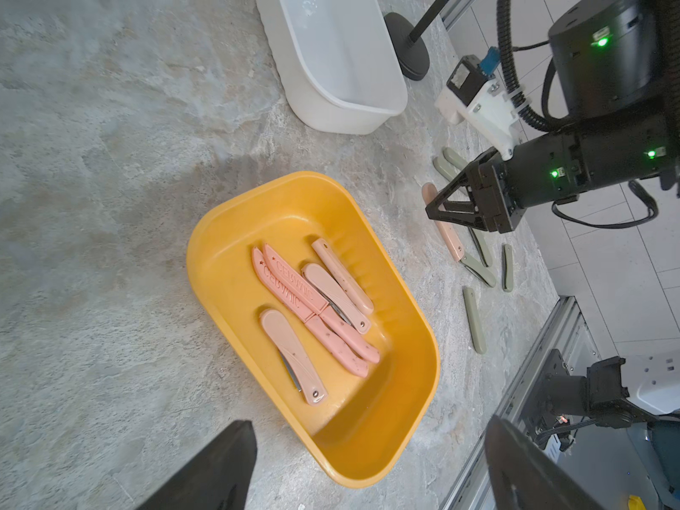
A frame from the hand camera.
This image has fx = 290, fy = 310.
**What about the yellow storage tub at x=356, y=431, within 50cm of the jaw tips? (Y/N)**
Y

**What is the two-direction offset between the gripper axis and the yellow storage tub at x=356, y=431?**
1.8cm left, 17.9cm down

